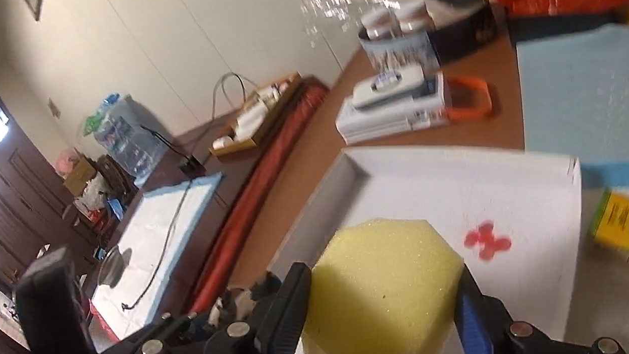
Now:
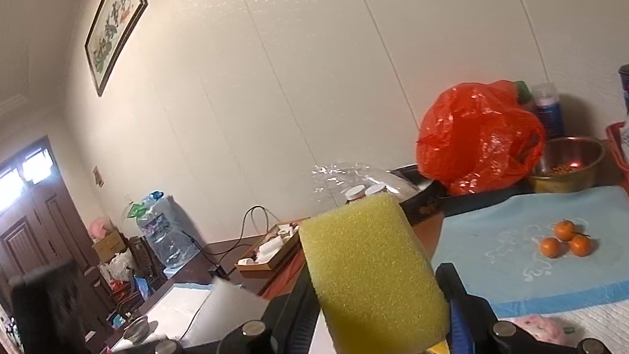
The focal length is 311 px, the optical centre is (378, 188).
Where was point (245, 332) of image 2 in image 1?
on the gripper
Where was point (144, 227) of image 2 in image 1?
[103, 139]
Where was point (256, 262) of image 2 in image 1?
[236, 139]
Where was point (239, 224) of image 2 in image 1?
[209, 101]
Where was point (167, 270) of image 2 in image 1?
[138, 181]
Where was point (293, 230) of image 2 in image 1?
[278, 92]
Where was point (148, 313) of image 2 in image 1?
[120, 240]
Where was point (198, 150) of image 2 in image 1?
[150, 27]
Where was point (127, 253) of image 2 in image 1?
[98, 176]
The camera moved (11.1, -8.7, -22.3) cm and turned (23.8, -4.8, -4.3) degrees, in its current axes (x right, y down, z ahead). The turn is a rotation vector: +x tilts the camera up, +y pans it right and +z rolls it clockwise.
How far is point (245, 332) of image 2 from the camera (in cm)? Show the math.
Match in image 1: it moves with the camera, so can't triangulate
Estimated depth ≈ 7.8 cm
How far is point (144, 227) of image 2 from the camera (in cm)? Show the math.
Match in image 1: (103, 139)
Lens distortion: too large to triangulate
Estimated depth ≈ 142.0 cm
